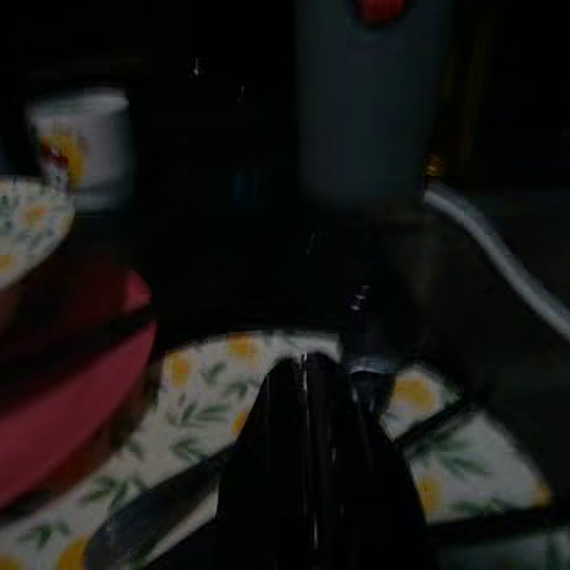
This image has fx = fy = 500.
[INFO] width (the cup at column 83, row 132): 7.6 centimetres
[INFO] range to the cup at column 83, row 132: 38.7 centimetres
